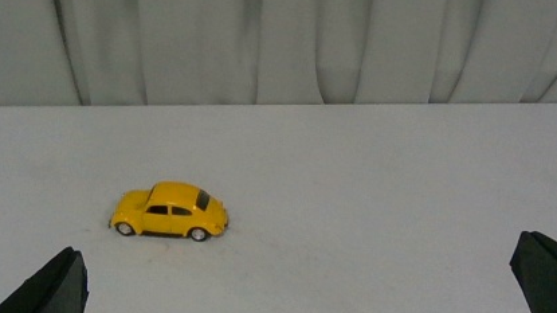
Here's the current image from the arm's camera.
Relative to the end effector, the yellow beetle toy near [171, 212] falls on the left.
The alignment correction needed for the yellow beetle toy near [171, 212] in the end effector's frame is 0.063 meters to the left and 0.222 meters down.
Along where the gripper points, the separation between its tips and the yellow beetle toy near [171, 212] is 0.288 meters.
